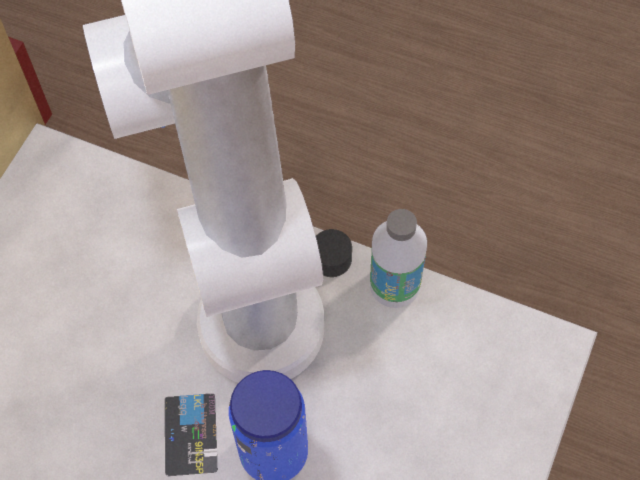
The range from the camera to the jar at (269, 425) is 1.004 metres.
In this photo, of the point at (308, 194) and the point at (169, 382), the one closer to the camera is the point at (169, 382).
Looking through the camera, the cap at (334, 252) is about 1.221 metres away.
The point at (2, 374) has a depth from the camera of 1.190 metres.
